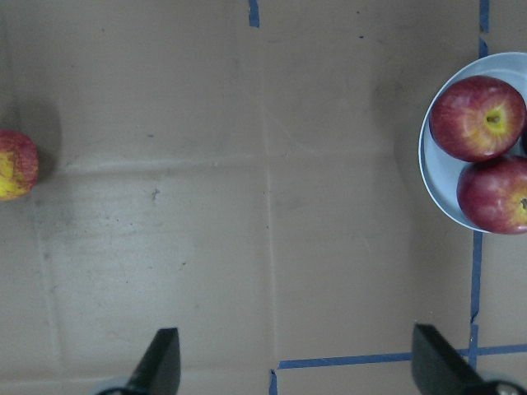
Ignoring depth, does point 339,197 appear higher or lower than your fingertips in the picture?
higher
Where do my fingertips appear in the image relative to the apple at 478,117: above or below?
below
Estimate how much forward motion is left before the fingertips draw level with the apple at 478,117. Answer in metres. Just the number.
0.189
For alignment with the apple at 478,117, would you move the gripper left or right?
right
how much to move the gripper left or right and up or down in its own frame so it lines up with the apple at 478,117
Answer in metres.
right by 0.174; up by 0.111
